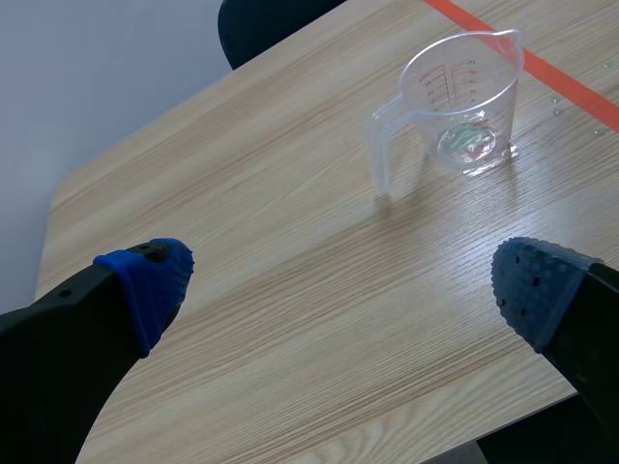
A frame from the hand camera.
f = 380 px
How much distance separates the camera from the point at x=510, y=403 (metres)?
0.245
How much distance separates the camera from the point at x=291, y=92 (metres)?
0.519
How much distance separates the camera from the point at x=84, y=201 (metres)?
0.581
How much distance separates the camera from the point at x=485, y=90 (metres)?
0.337
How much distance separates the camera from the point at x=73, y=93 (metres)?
0.660
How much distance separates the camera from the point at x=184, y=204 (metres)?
0.483
